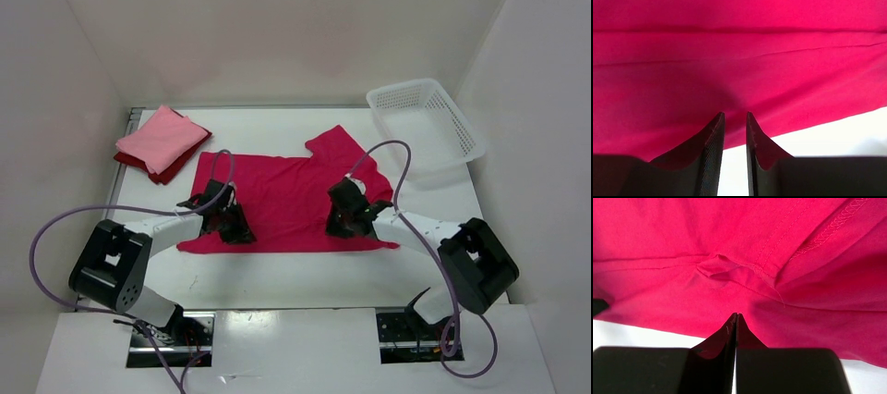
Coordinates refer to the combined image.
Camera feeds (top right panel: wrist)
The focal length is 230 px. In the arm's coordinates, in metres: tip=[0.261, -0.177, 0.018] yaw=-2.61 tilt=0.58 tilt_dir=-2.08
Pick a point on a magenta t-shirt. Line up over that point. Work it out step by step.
Magenta t-shirt: at (743, 36)
Spot straight below the gripper: (727, 107)
Error right in the image ≈ 0.012 m
Error up in the image ≈ 0.048 m
Image right, in the arm's axes = (cos(yaw), sin(yaw)) = (cos(-2.61), sin(-2.61)) = (-0.862, -0.507)
Image up, in the arm's axes = (-sin(yaw), cos(yaw)) = (0.507, -0.862)
Move = error right · image right + error up · image up = 0.012 · (-0.862, -0.507) + 0.048 · (0.507, -0.862) = (0.014, -0.047) m
New position = tip + move = (0.261, -0.177) + (0.014, -0.047) = (0.275, -0.224) m
Distance to move = √(0.014² + (-0.047)²) = 0.049 m
Lined up to begin with (within 0.02 m)? 0.049 ≥ 0.02, so no
